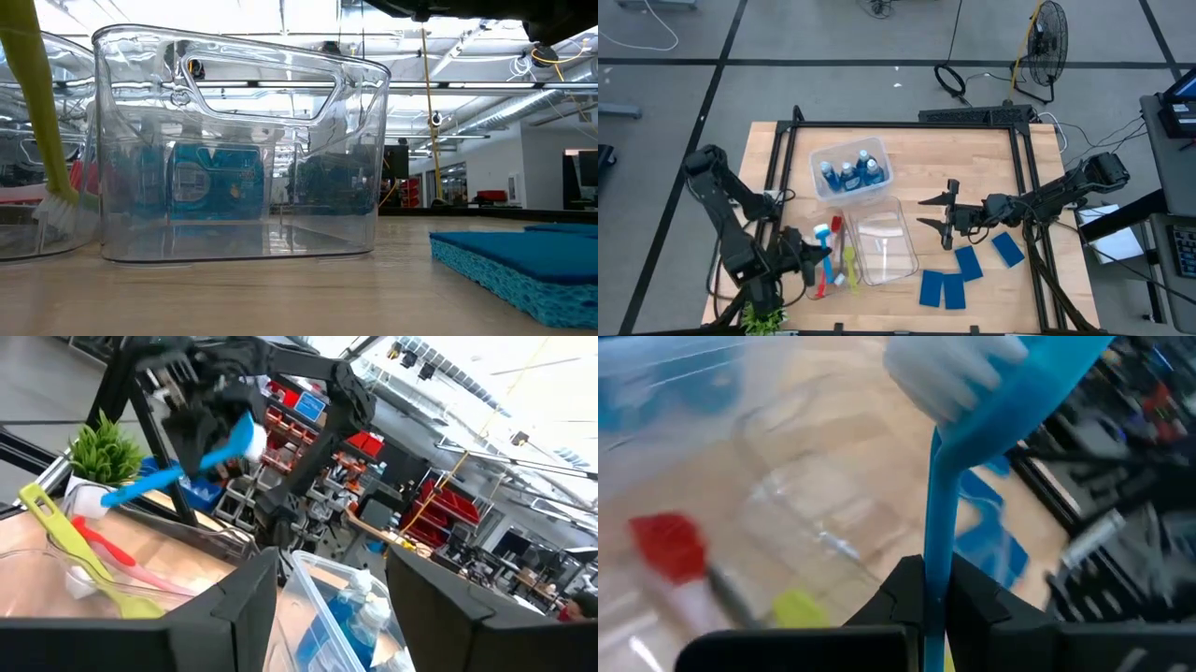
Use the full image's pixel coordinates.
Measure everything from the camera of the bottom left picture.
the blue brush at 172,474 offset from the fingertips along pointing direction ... 225 mm.
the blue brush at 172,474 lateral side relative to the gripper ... Left.
